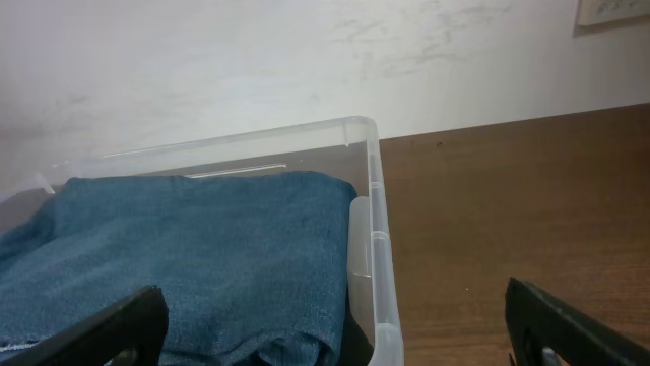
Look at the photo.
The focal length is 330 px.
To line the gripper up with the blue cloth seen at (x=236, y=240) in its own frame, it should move 6.6 centimetres left and 7.2 centimetres down.
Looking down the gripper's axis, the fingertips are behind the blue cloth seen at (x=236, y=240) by 13.6 centimetres.
